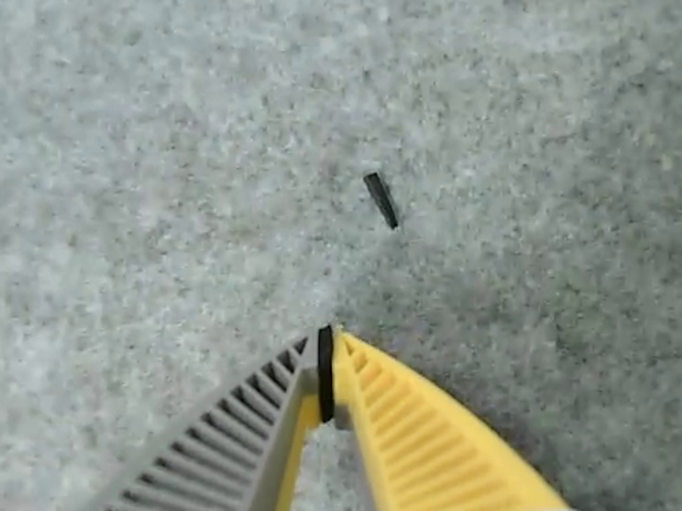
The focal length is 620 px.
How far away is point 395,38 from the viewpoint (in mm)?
142

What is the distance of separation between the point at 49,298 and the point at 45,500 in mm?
46

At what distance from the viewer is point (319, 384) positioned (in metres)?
0.12

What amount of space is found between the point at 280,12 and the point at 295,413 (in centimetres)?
9.4

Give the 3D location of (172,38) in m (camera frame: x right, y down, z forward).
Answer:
(-0.040, -0.052, 0.151)

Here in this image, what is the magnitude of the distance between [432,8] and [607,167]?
5.3cm

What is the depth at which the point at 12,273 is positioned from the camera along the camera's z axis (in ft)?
0.49

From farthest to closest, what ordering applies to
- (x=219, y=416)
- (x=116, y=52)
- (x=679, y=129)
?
(x=116, y=52)
(x=679, y=129)
(x=219, y=416)

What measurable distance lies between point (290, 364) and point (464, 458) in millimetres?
43

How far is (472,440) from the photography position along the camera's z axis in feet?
0.30

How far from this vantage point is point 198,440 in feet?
0.32

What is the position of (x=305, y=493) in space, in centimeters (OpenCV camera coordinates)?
(-0.8, 5.2, 13.4)

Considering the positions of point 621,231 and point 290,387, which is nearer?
point 290,387

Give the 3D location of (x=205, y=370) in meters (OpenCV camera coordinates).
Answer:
(-0.030, 0.026, 0.141)

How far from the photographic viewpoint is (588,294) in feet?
0.43

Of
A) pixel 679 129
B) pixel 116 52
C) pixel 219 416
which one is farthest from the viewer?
pixel 116 52

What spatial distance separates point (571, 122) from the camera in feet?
0.44

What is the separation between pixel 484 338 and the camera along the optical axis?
5.20 inches

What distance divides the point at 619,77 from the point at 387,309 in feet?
0.24

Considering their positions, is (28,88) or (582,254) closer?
(582,254)

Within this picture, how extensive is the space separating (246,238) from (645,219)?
0.09 m

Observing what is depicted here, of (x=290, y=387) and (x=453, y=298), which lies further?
(x=453, y=298)

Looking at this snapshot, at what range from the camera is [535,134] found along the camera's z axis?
5.30 inches
